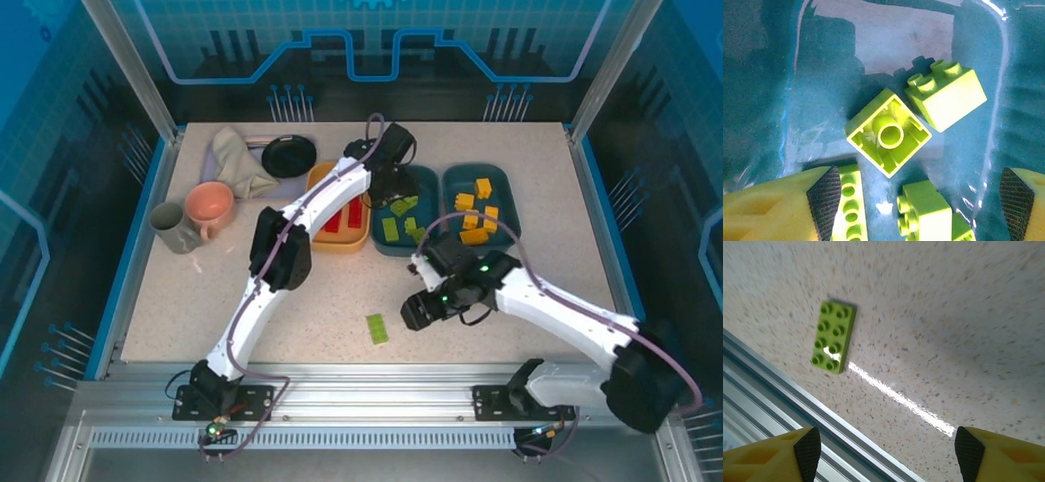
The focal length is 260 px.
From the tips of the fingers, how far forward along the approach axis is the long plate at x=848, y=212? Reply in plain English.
24 mm in the pointing direction.
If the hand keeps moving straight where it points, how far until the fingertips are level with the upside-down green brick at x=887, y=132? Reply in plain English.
44 mm ahead.
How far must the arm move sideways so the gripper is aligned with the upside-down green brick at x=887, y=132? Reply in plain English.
For the upside-down green brick at x=887, y=132: 18 mm left.
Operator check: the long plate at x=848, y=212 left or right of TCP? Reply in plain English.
Easy: left.
